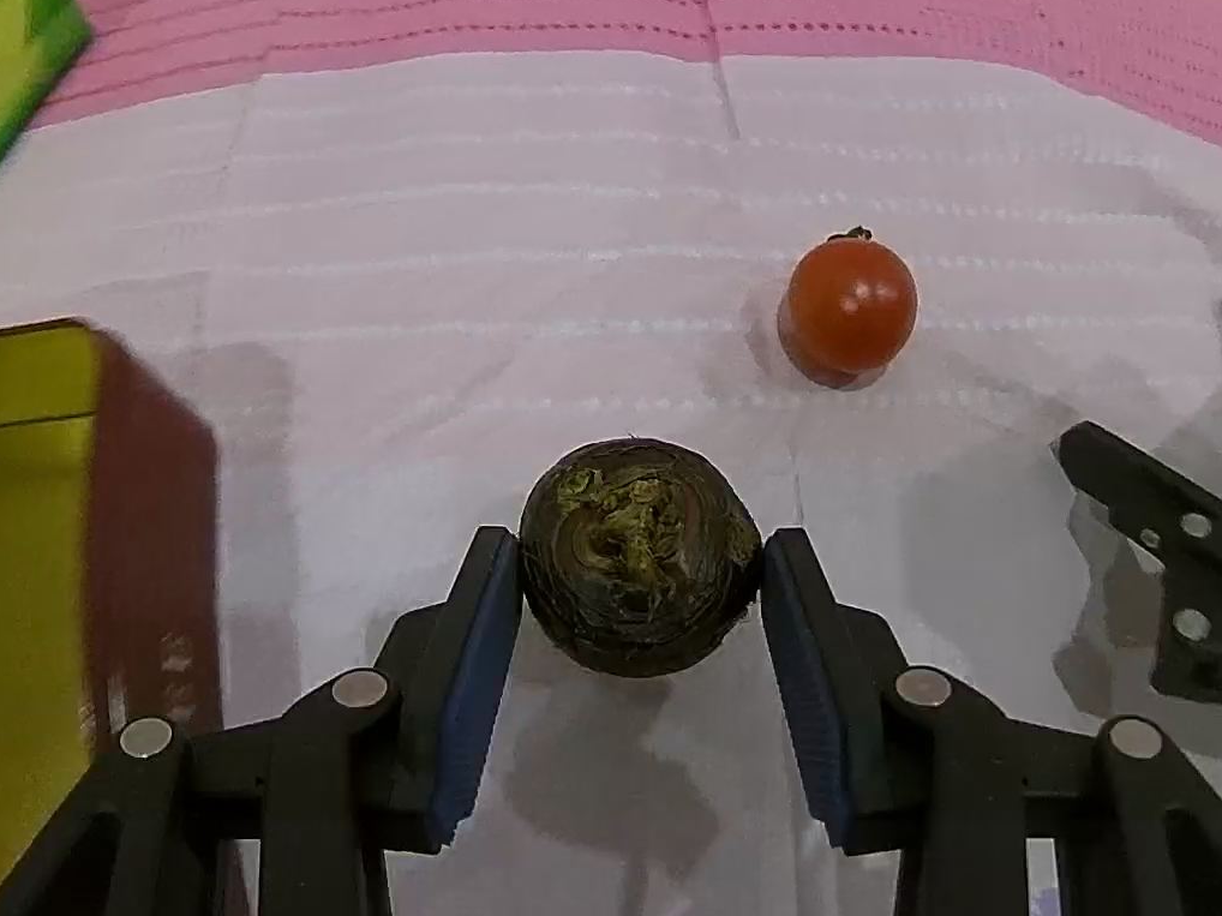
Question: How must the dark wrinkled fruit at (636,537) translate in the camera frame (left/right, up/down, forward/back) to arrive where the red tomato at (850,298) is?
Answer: right 1.9 inches / up 1.6 inches / forward 2.1 inches

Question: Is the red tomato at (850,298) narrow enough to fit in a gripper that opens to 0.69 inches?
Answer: nope

